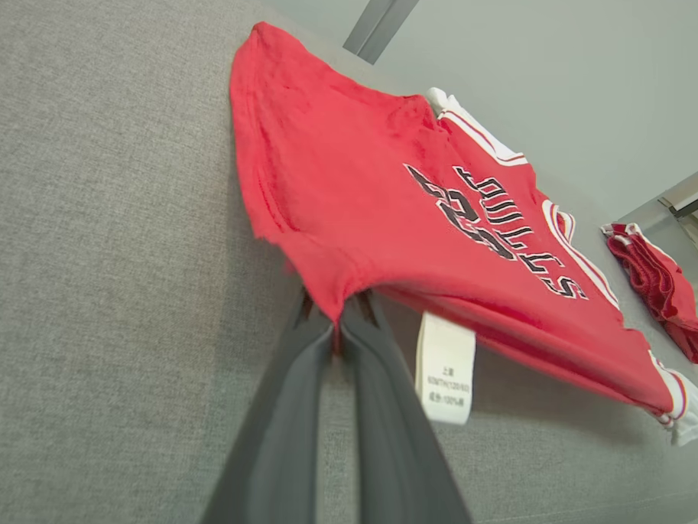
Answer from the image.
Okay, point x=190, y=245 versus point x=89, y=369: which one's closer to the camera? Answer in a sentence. I'd say point x=89, y=369.
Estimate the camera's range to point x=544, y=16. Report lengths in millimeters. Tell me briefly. About 706 millimetres.
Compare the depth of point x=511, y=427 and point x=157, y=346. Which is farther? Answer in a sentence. Point x=511, y=427 is deeper.
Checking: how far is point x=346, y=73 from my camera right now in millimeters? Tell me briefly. 375 millimetres from the camera.
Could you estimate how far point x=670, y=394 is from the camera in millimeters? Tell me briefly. Maybe 268 millimetres.
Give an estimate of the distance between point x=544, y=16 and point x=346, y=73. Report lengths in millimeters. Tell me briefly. Roughly 574 millimetres in a straight line.
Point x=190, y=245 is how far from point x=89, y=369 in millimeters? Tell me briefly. 72 millimetres
